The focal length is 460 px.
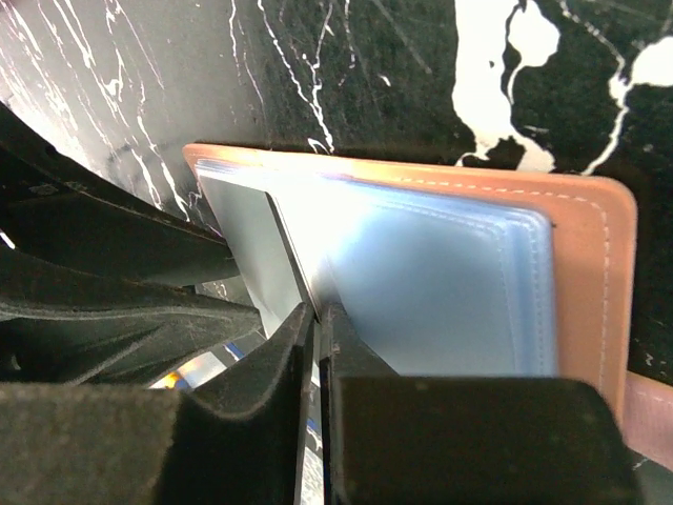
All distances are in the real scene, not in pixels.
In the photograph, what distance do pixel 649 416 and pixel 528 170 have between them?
0.05 metres

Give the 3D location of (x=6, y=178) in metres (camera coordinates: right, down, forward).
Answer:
(-0.101, -0.023, 0.140)

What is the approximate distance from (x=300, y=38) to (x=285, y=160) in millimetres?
35

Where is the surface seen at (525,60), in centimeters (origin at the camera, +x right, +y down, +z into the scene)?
(2.9, -2.9, 6.9)

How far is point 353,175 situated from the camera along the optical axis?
4.31 inches

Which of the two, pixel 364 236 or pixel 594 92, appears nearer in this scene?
pixel 594 92

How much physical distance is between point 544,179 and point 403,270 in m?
0.04

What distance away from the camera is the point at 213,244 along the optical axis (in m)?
0.19

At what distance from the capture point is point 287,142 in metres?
0.13

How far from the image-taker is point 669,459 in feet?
0.28

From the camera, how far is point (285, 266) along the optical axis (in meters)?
0.16

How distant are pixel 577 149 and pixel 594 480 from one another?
5.5 cm

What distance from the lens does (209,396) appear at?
2.90 inches

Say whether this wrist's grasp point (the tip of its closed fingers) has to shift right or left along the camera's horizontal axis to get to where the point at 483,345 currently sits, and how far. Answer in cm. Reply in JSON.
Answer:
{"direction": "right", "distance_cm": 4.0}

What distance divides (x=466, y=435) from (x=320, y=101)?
0.09 metres

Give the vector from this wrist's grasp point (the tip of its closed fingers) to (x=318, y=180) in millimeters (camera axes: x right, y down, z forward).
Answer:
(2, -38, -29)

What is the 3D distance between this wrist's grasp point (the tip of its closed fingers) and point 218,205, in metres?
0.06

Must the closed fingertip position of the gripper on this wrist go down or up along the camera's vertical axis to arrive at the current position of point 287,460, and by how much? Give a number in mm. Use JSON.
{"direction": "down", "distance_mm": 20}

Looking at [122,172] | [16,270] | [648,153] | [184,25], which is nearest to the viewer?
[648,153]

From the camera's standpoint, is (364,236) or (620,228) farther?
(364,236)

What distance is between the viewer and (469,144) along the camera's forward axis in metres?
0.09

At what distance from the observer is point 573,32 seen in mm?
62

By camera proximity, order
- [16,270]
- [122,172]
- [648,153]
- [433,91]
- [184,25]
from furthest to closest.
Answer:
[122,172] → [184,25] → [16,270] → [433,91] → [648,153]

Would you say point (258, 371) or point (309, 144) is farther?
point (309, 144)

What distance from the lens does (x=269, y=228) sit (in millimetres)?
153

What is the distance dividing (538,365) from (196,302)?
107 mm

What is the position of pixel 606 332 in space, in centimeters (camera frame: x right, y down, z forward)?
(4.7, 1.4, 7.9)
